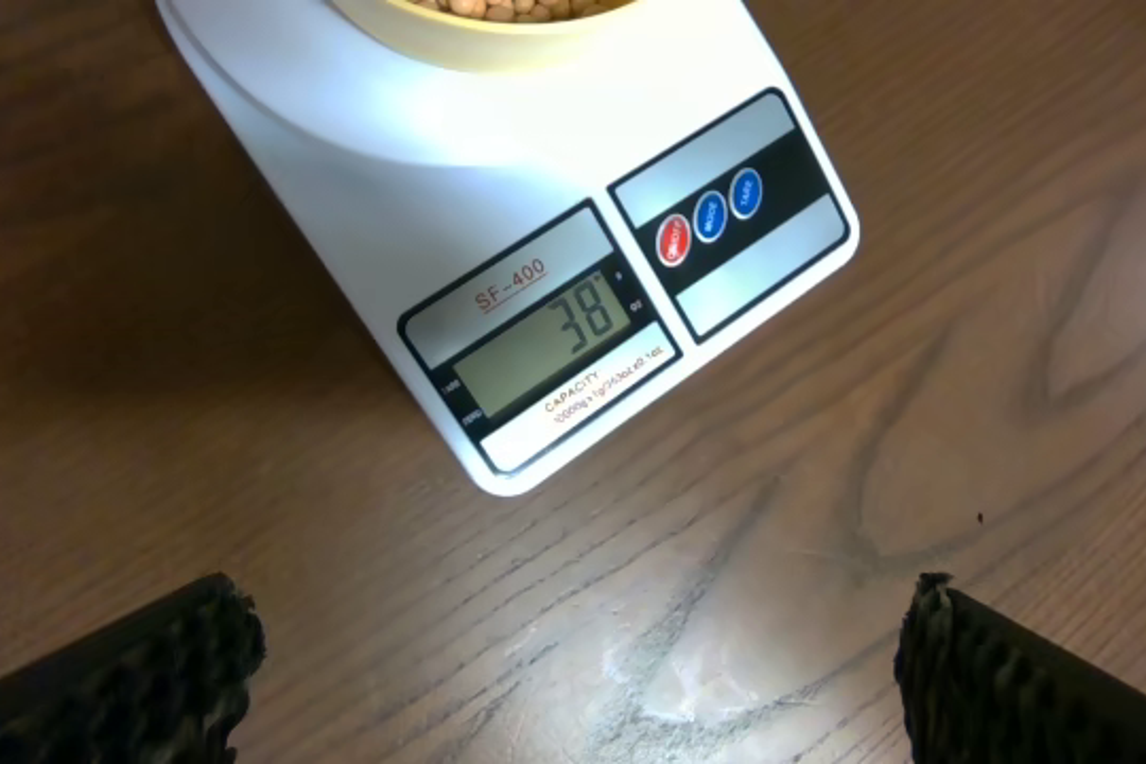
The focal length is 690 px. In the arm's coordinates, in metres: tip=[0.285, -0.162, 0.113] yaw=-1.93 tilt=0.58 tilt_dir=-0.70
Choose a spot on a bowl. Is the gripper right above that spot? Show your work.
Bowl: pixel (459, 43)
Where the gripper would land: (498, 526)
Gap right in the image ≈ -0.018 m
Gap up in the image ≈ 0.108 m
Image right, in the arm's axes = (cos(yaw), sin(yaw)) = (cos(-1.93), sin(-1.93)) = (-0.352, -0.936)
Image up, in the arm's axes = (-sin(yaw), cos(yaw)) = (0.936, -0.352)
Move = gap right × image right + gap up × image up = -0.018 × (-0.352, -0.936) + 0.108 × (0.936, -0.352) = (0.107, -0.021) m
New position = tip + move = (0.285, -0.162) + (0.107, -0.021) = (0.392, -0.183) m
Distance to move = √(0.107² + (-0.021)²) = 0.109 m
Lined up (within 0.02 m)? 0.109 ≥ 0.02, so no
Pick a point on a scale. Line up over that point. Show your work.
Scale: pixel (567, 219)
Where the gripper would land: (498, 526)
Gap right in the image ≈ 0.015 m
Gap up in the image ≈ 0.089 m
Image right, in the arm's axes = (cos(yaw), sin(yaw)) = (cos(-1.93), sin(-1.93)) = (-0.352, -0.936)
Image up, in the arm's axes = (-sin(yaw), cos(yaw)) = (0.936, -0.352)
Move = gap right × image right + gap up × image up = 0.015 × (-0.352, -0.936) + 0.089 × (0.936, -0.352) = (0.078, -0.045) m
New position = tip + move = (0.285, -0.162) + (0.078, -0.045) = (0.363, -0.207) m
Distance to move = √(0.078² + (-0.045)²) = 0.090 m
Lined up already (within 0.02 m)? 0.090 ≥ 0.02, so no
